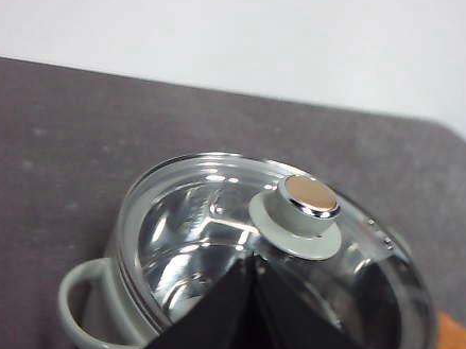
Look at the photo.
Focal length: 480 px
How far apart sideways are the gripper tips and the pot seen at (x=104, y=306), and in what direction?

9.1 cm to the left

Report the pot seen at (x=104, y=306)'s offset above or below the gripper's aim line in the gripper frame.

11.1 cm down

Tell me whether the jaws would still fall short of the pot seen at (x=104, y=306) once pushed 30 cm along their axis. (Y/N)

N

